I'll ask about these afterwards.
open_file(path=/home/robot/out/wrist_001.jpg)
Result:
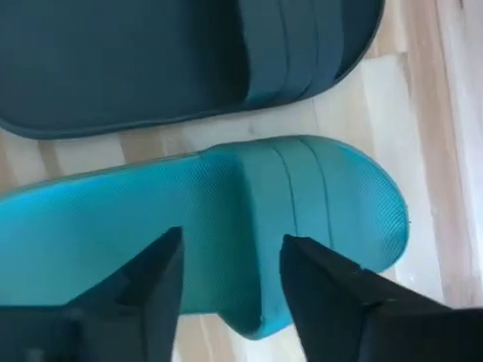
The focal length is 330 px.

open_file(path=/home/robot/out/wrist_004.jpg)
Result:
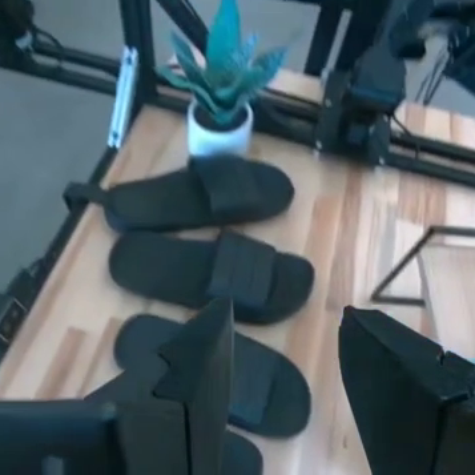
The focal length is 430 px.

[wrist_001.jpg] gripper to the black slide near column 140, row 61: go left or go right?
left
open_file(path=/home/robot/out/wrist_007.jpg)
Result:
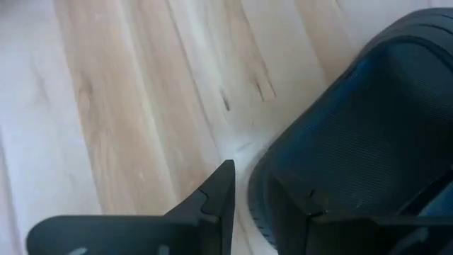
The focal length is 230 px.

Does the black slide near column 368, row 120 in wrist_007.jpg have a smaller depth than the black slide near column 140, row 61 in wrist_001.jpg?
yes
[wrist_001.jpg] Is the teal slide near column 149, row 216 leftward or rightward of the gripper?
left
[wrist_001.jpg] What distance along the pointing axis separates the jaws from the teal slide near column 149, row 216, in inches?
approx. 2.5 inches
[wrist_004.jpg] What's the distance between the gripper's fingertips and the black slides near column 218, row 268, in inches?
approx. 16.5 inches
